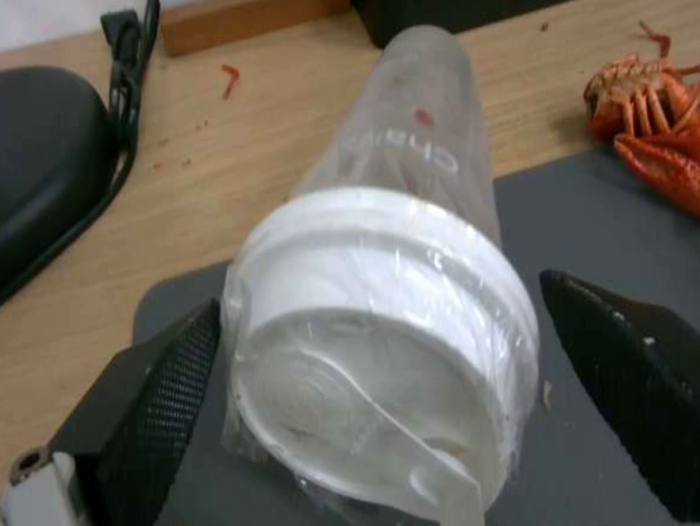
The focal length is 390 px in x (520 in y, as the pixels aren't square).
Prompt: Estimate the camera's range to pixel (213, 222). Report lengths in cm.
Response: approximately 23.8 centimeters

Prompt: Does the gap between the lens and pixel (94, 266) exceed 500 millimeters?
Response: no

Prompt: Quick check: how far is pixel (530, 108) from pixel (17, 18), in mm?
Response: approximately 407 millimeters

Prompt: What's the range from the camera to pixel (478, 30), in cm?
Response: approximately 31.1 centimeters

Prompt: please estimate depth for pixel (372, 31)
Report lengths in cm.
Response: approximately 31.0 centimeters

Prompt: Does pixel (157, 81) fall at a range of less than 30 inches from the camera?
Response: yes

